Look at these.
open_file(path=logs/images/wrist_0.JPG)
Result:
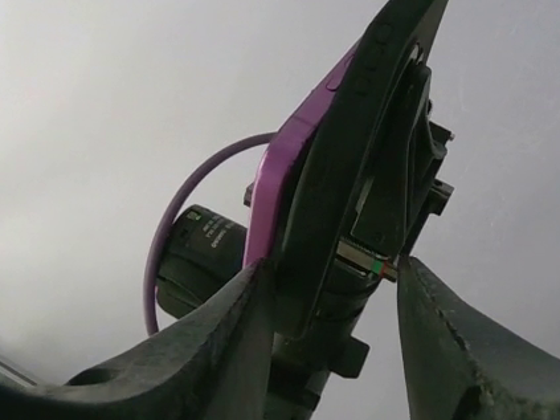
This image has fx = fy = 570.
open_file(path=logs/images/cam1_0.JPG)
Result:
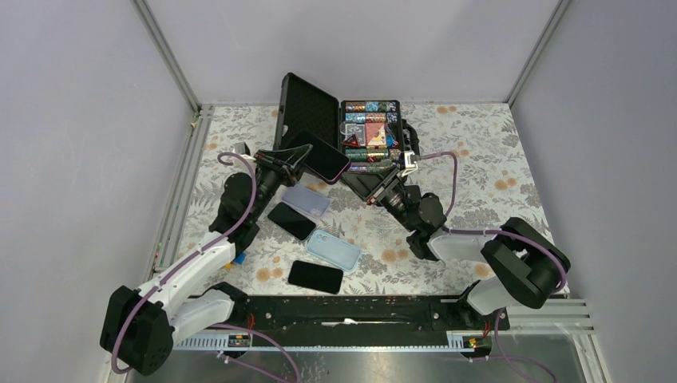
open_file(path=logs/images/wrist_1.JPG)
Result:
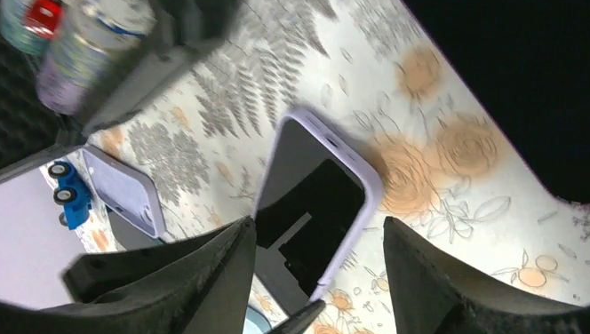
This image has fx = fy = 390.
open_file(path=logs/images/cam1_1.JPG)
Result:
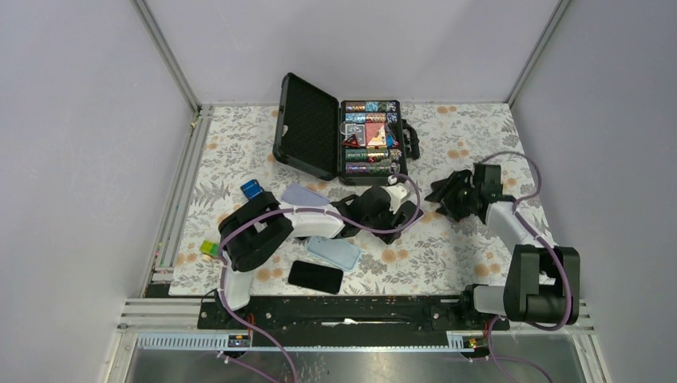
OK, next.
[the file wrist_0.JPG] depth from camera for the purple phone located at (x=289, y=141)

about 13.1 cm

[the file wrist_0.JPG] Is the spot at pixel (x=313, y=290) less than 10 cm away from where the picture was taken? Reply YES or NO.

NO

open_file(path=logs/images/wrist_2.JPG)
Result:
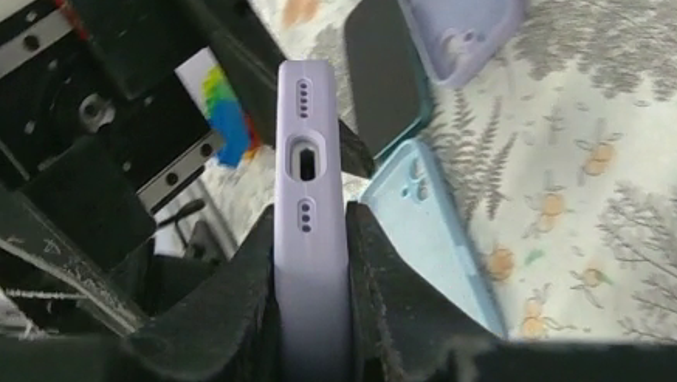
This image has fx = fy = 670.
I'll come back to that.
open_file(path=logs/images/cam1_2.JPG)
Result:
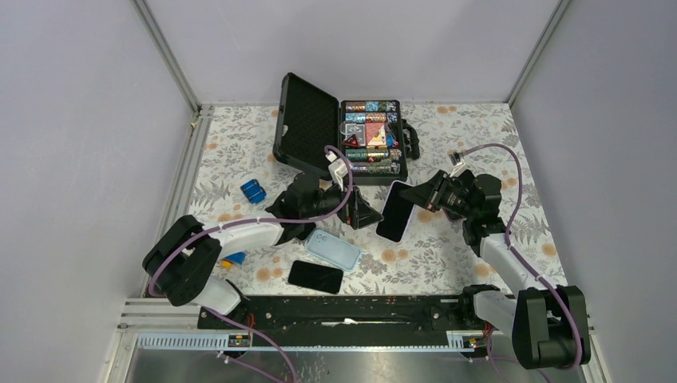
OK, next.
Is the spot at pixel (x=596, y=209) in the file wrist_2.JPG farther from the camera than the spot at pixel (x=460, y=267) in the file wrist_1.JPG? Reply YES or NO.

YES

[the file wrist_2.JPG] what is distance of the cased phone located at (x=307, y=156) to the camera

about 12.5 cm

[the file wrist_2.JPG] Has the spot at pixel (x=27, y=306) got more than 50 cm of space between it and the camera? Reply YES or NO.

NO

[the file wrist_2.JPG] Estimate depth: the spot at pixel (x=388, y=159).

about 44.5 cm

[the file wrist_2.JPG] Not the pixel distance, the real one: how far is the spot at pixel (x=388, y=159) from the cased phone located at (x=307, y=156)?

about 32.2 cm

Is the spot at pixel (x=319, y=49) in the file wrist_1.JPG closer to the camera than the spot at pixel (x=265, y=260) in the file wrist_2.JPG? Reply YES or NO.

NO

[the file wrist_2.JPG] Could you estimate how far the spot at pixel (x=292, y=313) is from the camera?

about 10.3 cm

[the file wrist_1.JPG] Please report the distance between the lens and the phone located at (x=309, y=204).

about 23.7 cm

